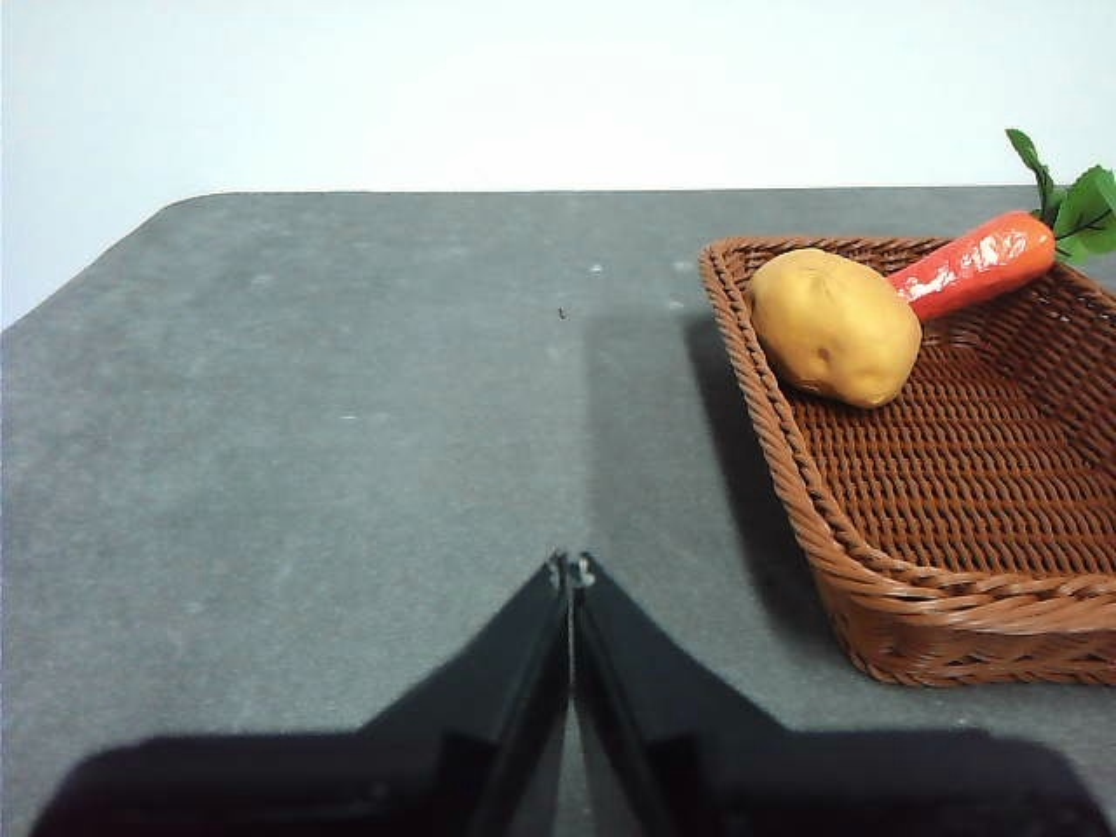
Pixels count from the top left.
[request] From the middle of the image, which direction, right or left, should a sideways sweep go so that it reaches the border having never met the yellow potato at x=839, y=332?
[reply] left
[request] If this photo were printed as a transparency, would the yellow potato at x=839, y=332 appear on the left or right when viewed face-up?
[reply] right
